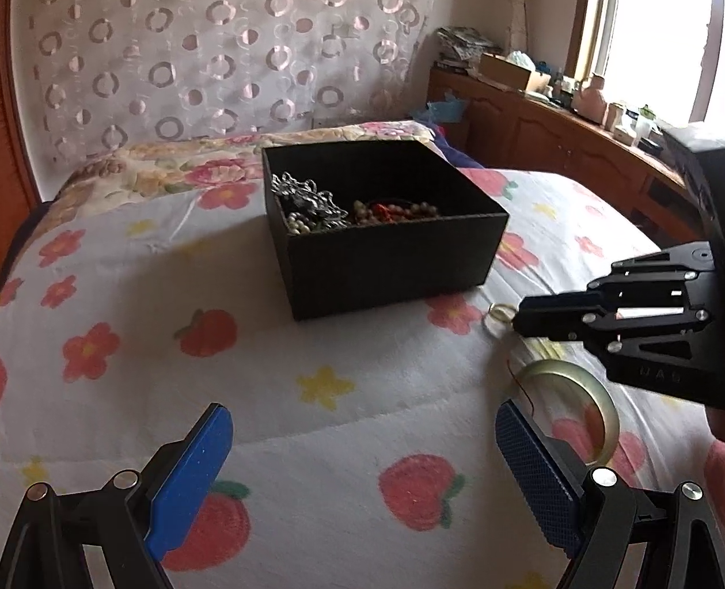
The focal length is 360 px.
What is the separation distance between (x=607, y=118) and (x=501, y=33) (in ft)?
3.10

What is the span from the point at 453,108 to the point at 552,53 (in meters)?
0.74

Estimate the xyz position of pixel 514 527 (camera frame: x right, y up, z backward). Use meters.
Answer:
(0.064, -0.097, -0.115)

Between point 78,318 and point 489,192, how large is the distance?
0.38 metres

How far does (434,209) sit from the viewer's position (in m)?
0.26

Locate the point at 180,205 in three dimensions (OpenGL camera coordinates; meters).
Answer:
(-0.163, 0.081, -0.282)

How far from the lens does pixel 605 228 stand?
1.091 ft

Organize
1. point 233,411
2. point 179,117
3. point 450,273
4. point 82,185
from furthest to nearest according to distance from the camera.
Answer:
point 179,117 → point 82,185 → point 450,273 → point 233,411

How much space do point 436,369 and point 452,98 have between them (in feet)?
6.74

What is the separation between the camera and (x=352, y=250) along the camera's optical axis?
17.0 cm

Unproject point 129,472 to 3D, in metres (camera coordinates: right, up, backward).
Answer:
(-0.057, -0.043, -0.064)

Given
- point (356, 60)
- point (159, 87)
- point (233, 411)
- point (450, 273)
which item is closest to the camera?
point (233, 411)

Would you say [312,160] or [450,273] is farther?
[312,160]

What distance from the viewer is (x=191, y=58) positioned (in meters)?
1.38

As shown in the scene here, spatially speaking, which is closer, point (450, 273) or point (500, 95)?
point (450, 273)

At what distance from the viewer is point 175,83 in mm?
1436

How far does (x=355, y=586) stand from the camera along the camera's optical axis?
0.10 metres

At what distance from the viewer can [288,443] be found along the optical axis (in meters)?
0.14

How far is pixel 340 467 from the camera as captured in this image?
0.442 feet

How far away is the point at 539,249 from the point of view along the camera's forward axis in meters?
0.28

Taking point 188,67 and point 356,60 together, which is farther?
point 356,60

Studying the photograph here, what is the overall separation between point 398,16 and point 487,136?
901 millimetres

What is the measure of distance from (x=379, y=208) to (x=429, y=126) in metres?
1.32
